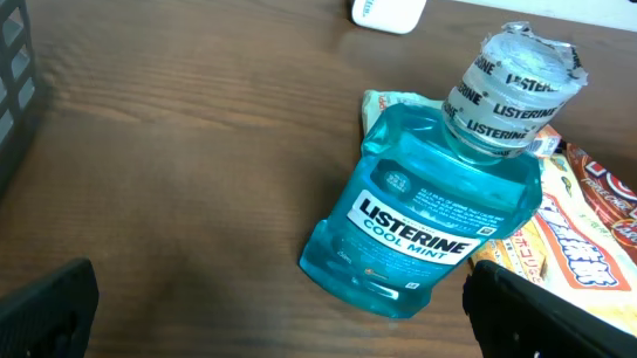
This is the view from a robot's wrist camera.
Prompt: Approach-axis distance from fingertips to the small blue bottle located at (x=442, y=194), please.
Response: 2.3 inches

Prompt: Follow the gripper's pointing line: does it get within 1 inch of the small blue bottle located at (x=442, y=194)? (Y/N)
Response: N

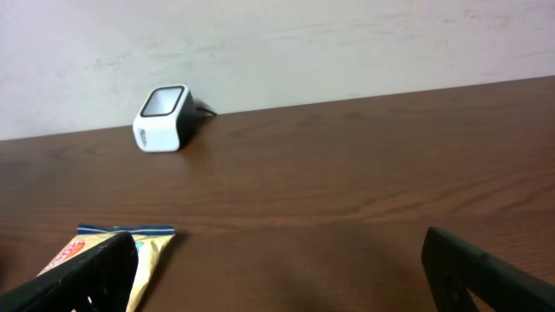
Prompt: Approach-axis distance from fingertips to the packet located at (x=153, y=237), please.
Response: 6.5 inches

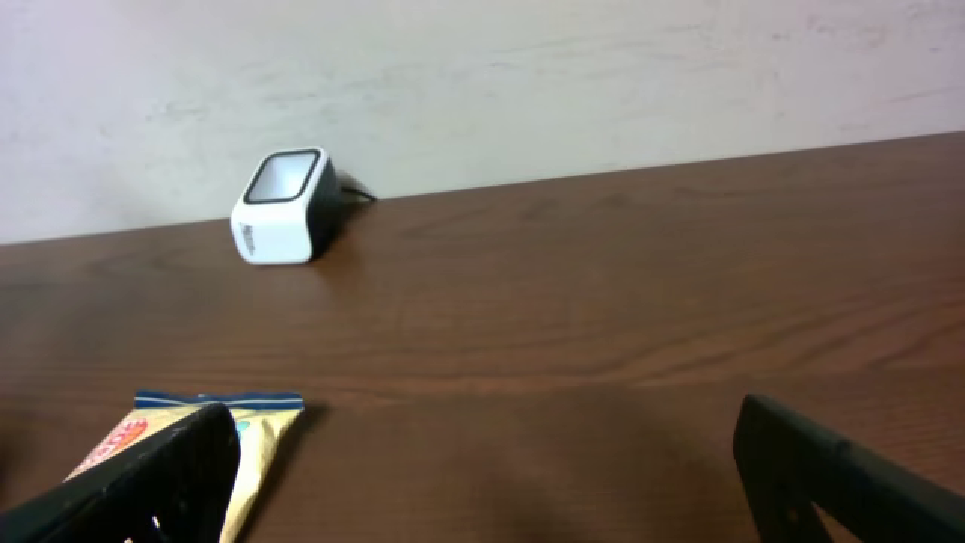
Prompt: Approach-axis distance from fingertips to the packet located at (x=263, y=412), please.
Response: 6.5 inches

